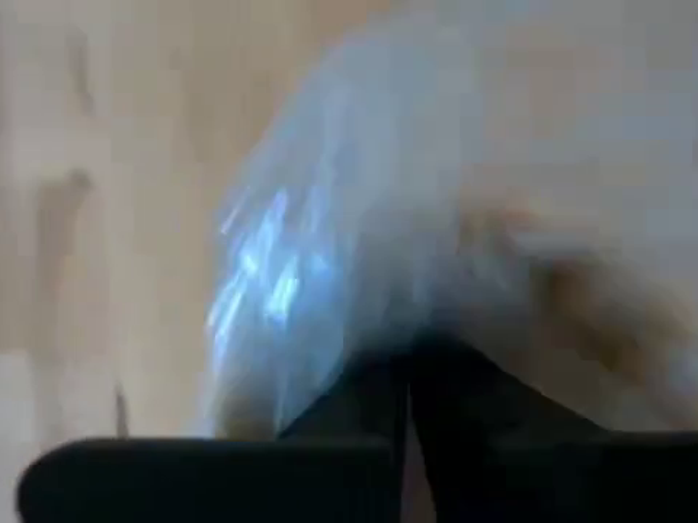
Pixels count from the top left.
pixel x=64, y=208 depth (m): 0.210
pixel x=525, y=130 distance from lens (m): 0.171
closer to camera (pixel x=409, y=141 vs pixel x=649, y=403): pixel x=649, y=403
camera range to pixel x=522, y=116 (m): 0.172
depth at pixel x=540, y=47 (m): 0.174
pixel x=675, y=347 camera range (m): 0.139
